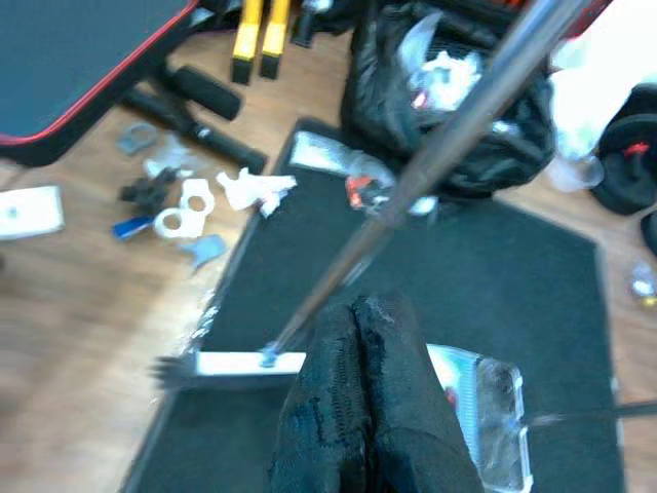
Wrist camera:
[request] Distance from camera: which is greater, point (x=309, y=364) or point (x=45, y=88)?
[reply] point (x=45, y=88)
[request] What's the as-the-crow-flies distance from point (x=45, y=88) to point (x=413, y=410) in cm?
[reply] 41.0 cm
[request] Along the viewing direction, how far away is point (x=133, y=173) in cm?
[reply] 82.4 cm
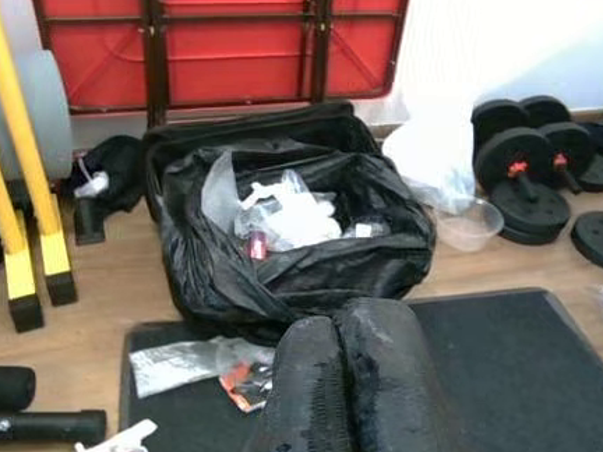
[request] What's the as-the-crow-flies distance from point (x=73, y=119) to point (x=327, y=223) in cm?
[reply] 64.6 cm
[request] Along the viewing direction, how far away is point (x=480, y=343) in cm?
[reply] 105.7 cm
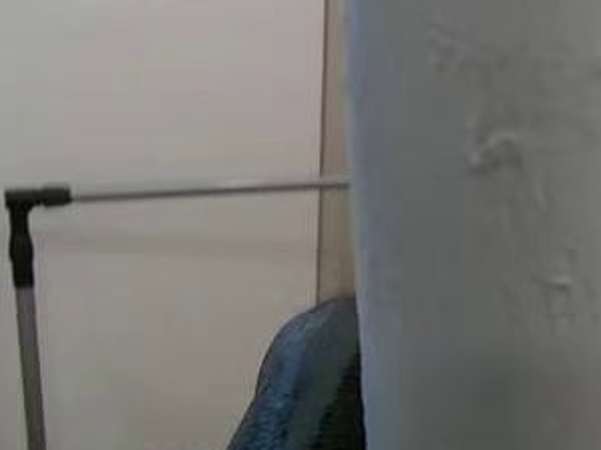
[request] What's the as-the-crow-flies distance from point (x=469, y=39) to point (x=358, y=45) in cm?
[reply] 1.0 cm
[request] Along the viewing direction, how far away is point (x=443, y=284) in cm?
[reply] 6.0 cm
